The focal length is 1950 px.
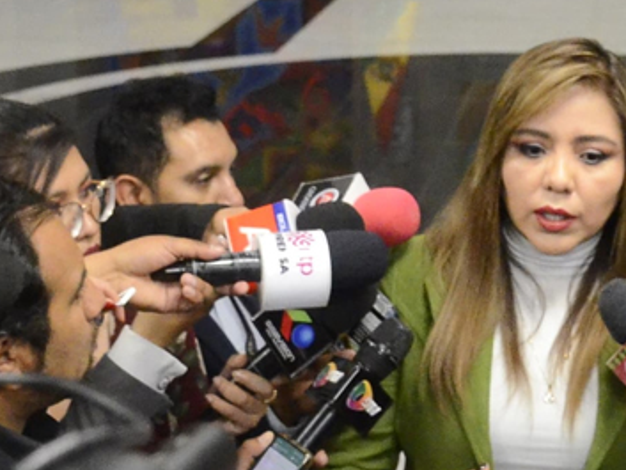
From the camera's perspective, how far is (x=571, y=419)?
2.46 metres

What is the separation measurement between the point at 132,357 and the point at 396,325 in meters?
0.38

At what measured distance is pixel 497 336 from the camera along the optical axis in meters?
2.50

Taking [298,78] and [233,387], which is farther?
[298,78]

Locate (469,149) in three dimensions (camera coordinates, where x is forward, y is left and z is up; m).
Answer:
(8.12, -0.65, 0.36)

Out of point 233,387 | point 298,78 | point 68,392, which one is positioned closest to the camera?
point 68,392

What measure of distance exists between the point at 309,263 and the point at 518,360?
1.18 ft

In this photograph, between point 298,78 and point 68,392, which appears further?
point 298,78

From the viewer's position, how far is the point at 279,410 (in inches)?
98.0

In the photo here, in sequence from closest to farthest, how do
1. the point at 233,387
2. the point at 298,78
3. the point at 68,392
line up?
the point at 68,392
the point at 233,387
the point at 298,78

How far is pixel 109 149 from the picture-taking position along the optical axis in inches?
134

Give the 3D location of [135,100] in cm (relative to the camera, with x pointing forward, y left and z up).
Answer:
(341, 30, 23)

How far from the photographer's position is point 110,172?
3.41 metres

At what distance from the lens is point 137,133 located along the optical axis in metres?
3.37

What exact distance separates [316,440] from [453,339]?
22cm

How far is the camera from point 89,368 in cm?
242

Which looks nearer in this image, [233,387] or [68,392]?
[68,392]

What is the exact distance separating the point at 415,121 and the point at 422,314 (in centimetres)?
626

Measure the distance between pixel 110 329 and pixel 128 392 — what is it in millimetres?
117

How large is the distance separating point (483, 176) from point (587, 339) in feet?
0.83

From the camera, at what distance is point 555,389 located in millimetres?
2472

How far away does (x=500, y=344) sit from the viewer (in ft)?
8.18

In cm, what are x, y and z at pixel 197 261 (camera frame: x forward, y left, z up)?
(236, 14, -3)
